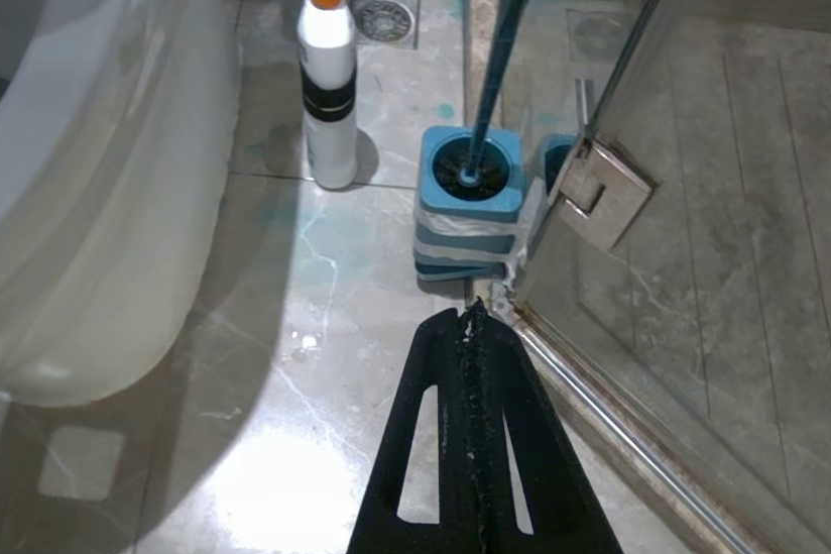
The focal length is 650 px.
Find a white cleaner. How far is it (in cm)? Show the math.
Pixel: (329, 96)
Edge pixels: (302, 95), (356, 93)
Apparent size = √((356 − 302)² + (95 − 93)²) = 54 px
True size ≈ 5.6 cm
Depth = focal length × true size / apparent size = 650 × 5.6 / 54 = 67.4 cm
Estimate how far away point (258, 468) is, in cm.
69.7
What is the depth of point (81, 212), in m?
0.42
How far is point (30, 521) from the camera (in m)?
0.67
